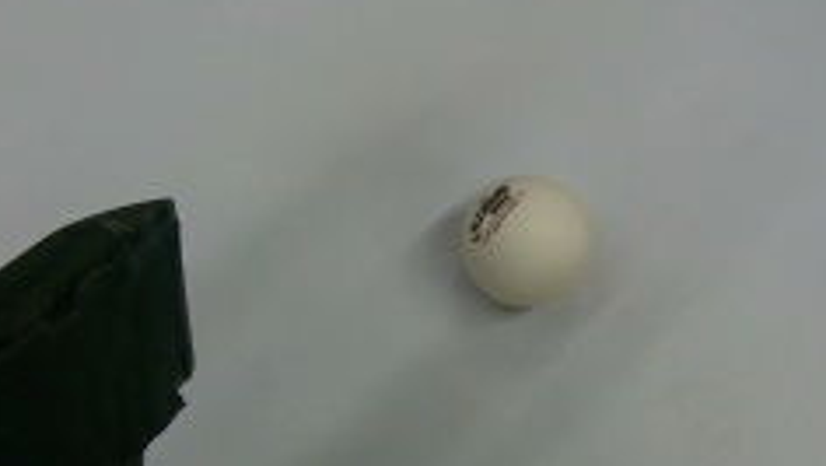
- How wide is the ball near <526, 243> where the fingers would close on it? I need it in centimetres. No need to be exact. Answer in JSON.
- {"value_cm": 4}
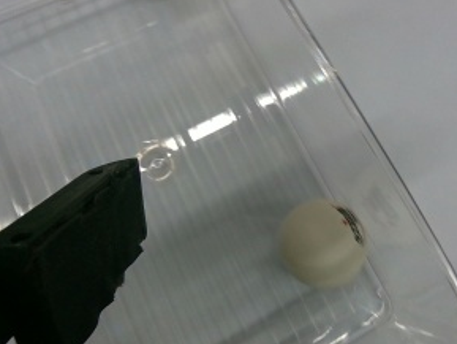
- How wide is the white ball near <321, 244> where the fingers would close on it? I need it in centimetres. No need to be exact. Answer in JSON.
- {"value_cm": 4}
